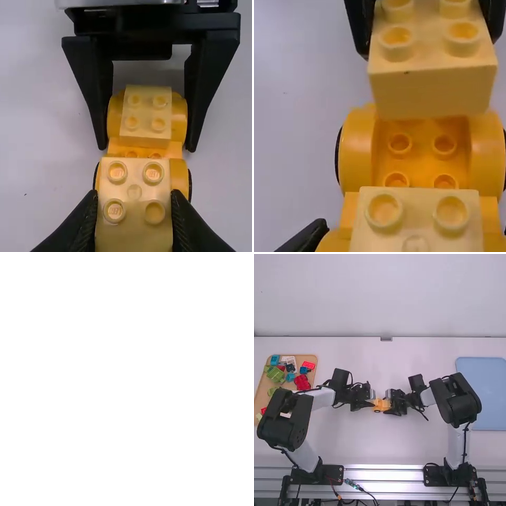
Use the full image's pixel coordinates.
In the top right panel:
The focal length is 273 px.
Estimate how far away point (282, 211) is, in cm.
11.1
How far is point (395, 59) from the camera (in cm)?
6.8
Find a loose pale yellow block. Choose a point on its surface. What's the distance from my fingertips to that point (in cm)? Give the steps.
Where the fingertips would meet: pixel (417, 233), depth ≈ 9.5 cm
Loose pale yellow block: pixel (432, 89), depth ≈ 7.1 cm
Ahead = object depth - fingertip depth = 7.1 - 9.5 = -2.4 cm
Right of the fingertips ≈ 0.4 cm
Down from the fingertips ≈ -4.7 cm
Distance = √(ahead² + right² + down²) = √((-2.4)² + 0.4² + (-4.7)²) = 5.3 cm
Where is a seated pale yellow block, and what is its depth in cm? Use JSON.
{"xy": [415, 235], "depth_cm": 6.5}
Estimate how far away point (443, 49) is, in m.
0.070
